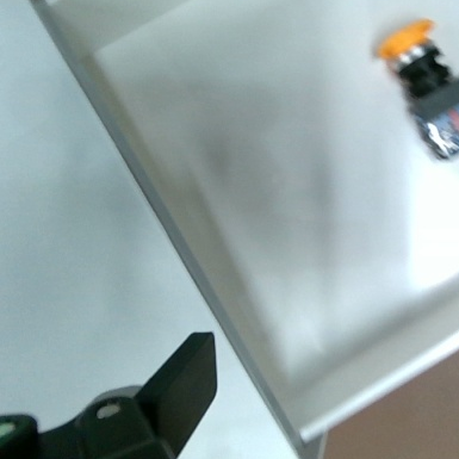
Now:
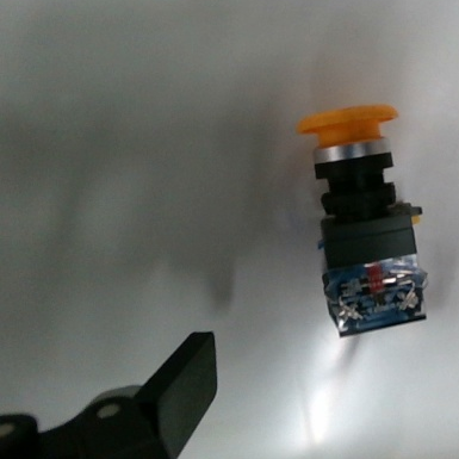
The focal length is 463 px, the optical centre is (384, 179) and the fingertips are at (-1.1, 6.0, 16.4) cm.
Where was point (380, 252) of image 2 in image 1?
[453, 104]
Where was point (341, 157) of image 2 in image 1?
[411, 61]
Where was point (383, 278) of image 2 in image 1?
out of view
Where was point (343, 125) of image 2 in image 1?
[404, 42]
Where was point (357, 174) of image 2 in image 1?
[422, 66]
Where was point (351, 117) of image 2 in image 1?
[407, 36]
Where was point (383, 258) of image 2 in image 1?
[456, 107]
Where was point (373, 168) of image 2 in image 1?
[431, 59]
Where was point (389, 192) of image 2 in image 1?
[445, 69]
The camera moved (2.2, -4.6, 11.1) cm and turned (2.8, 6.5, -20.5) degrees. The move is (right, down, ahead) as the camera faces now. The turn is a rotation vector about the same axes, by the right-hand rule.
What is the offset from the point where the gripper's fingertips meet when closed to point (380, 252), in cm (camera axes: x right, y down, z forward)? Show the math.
Same point in image 1: (453, 104)
Lens distortion: small
With the camera's turn undone = (453, 104) rotated by (-2.8, -6.5, 20.5) degrees = (418, 147)
Disparity in y = 147 − 252 = -105 px
Pixels from centre = 147 − 179 = -32 px
Depth = (focal length × move down − pixels from centre × move ahead) ÷ disparity = (463 × (-4.6) − (-32) × 11.1) ÷ (-105) = (-2129.8 − (-355.2)) ÷ (-105) = -1774.6 ÷ (-105) = 16.9 cm
Right of the camera = (x − centre x) × depth ÷ focal length = (380 − 384) × 16.9 ÷ 463 = -0.1 cm
Down from the camera = (y − centre y) × depth ÷ focal length = (252 − 179) × 16.9 ÷ 463 = 2.7 cm
Offset = (right, down, depth) − fingertips = (-0.1, 2.7, 16.9) − (-1.1, 6.0, 16.4) = (1.0, -3.3, 0.5) cm
Would the fingertips close on that exact spot? no
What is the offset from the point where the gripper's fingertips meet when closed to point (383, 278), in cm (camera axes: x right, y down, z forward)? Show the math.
Same point in image 1: out of view, so can't triangulate
Estimated depth ≈ 16.6 cm
Right of the camera = (x − centre x) × depth ÷ focal length = (383 − 384) × 16.6 ÷ 463 = 0.0 cm
Down from the camera = (y − centre y) × depth ÷ focal length = (278 − 179) × 16.6 ÷ 463 = 3.5 cm
Offset = (right, down, depth) − fingertips = (0.0, 3.5, 16.6) − (-1.1, 6.0, 16.4) = (1.1, -2.5, 0.2) cm
Would the fingertips close on that exact spot? no
